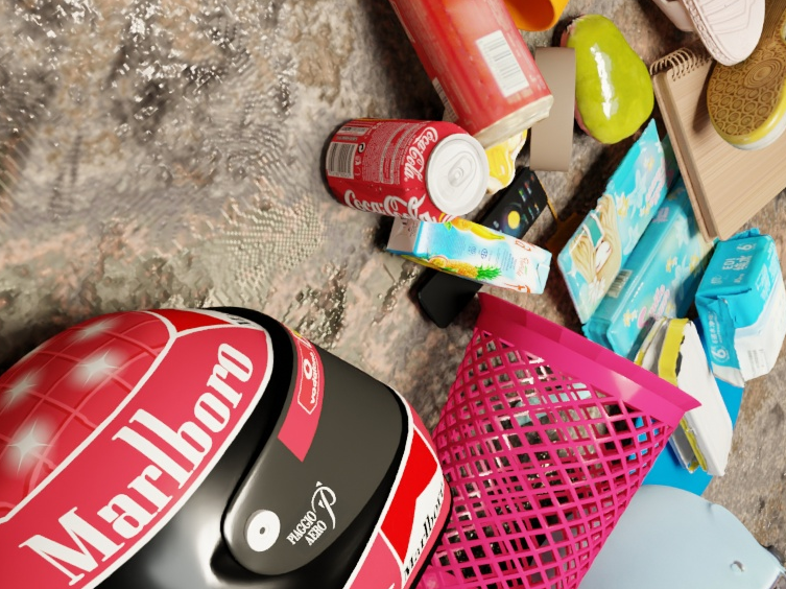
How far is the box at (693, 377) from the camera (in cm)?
87.7
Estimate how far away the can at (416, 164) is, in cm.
62.5
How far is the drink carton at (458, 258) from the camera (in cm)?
69.3
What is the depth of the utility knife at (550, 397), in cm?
83.5
